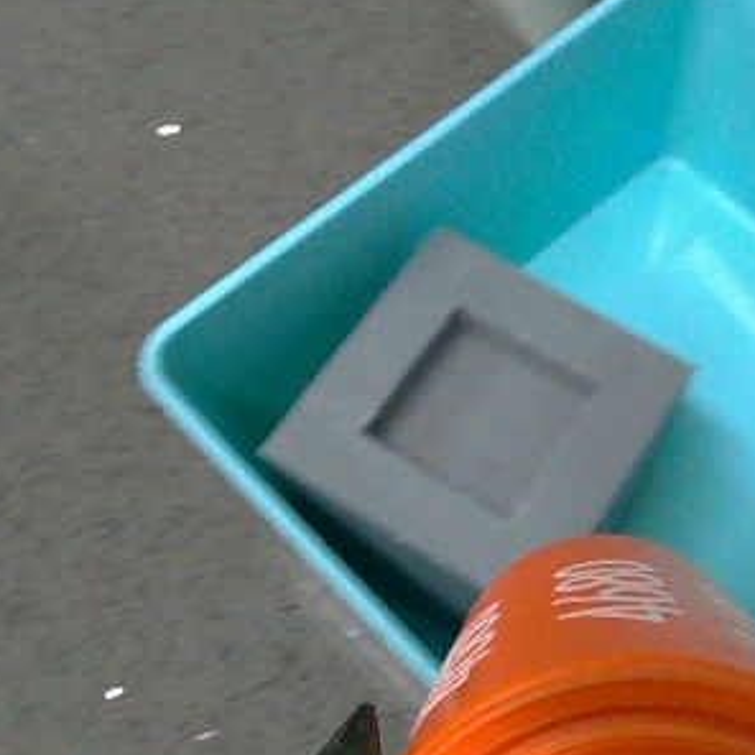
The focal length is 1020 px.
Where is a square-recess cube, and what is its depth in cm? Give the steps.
Position in the image: (478, 427)
Edges: (360, 323), (607, 517)
Size in pixels = sqrt((607 - 360)**2 + (517 - 323)**2) = 314 px
Physical size ~ 9.0 cm
Distance = focal length * physical size / size in pixels = 1020 * 9.0 / 314 = 29.2 cm
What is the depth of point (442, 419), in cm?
29.5
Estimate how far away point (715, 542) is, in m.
0.355
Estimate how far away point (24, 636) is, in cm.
34.0
